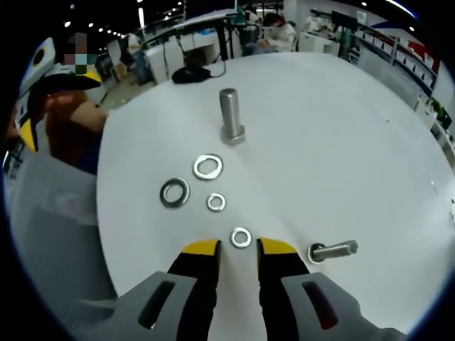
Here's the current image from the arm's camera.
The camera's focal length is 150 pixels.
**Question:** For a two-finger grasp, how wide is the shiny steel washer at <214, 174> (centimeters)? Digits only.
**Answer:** 3.4

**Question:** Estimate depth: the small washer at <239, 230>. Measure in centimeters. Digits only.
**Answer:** 13.0

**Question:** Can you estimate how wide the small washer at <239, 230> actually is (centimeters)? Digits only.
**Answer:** 1.8

